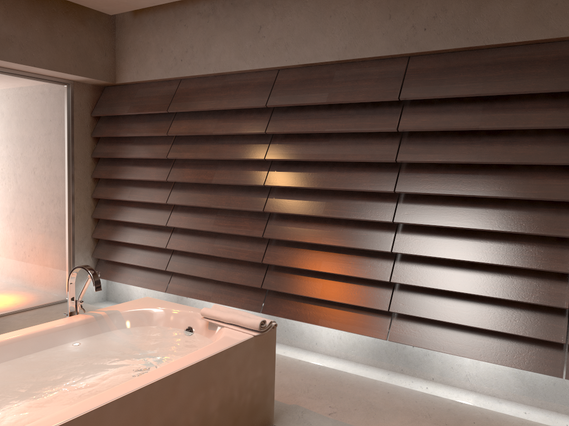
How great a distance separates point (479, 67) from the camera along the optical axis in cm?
285

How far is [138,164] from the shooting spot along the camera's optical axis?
4368 millimetres

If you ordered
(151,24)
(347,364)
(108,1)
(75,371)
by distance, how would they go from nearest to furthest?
(75,371), (347,364), (108,1), (151,24)

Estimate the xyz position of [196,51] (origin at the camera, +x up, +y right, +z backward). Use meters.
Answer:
(1.29, -0.70, -3.95)

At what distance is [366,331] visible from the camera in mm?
3227

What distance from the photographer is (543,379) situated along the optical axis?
284cm

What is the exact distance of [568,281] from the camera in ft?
8.68

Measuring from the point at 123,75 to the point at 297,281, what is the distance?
8.10 ft

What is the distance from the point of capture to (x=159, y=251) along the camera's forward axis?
4301mm

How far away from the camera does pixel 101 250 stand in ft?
15.3

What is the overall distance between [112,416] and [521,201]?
2335 millimetres

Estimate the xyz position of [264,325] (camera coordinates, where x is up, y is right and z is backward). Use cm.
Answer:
(-52, -9, -227)

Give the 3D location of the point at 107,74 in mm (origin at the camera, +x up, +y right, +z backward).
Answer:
(1237, -1579, -4396)

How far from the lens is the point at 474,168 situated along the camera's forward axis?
2883mm

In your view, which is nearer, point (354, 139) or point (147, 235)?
point (354, 139)

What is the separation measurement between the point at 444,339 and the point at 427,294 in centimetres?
28

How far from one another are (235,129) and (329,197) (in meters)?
0.91

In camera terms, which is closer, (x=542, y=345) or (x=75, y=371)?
(x=75, y=371)

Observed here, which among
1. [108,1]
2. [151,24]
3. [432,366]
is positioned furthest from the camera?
[151,24]

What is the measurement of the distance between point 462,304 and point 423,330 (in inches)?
11.8

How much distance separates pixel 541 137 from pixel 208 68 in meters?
2.45

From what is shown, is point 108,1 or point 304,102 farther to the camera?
point 108,1

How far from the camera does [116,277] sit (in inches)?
178
